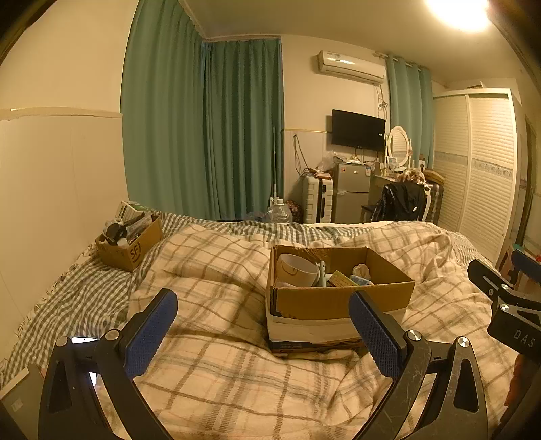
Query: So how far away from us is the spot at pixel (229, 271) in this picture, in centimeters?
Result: 40.1 cm
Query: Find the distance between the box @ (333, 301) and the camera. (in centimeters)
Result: 23.8 cm
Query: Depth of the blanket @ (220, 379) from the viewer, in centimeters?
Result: 17.4 cm
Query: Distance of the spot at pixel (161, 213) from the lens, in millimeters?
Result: 789 mm
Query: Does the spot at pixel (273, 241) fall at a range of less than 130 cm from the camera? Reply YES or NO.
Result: YES
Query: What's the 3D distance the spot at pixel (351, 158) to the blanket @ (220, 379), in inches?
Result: 100.1 in
